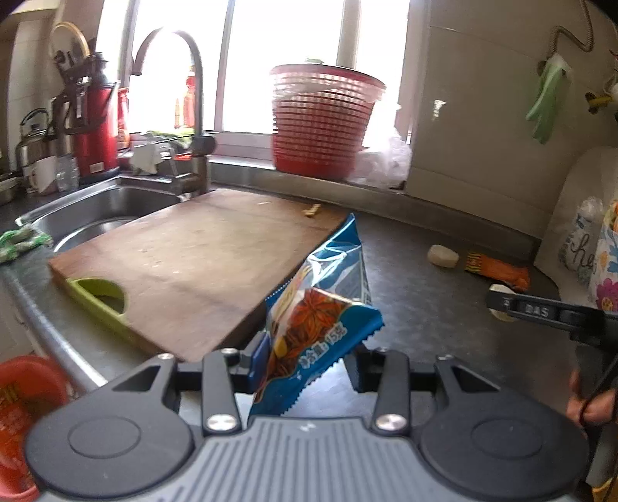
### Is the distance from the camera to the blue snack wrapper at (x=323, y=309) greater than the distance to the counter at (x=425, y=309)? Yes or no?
no

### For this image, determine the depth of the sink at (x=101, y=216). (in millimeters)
I'd say 625 mm.

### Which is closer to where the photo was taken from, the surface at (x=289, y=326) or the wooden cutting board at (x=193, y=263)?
The surface at (x=289, y=326) is in front.

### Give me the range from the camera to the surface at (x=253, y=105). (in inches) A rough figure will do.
Roughly 27 in from the viewpoint.

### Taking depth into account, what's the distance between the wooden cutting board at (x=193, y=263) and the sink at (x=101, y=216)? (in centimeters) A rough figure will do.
Estimated: 57 cm.

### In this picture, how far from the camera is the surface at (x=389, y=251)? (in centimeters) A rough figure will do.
40 cm, roughly.

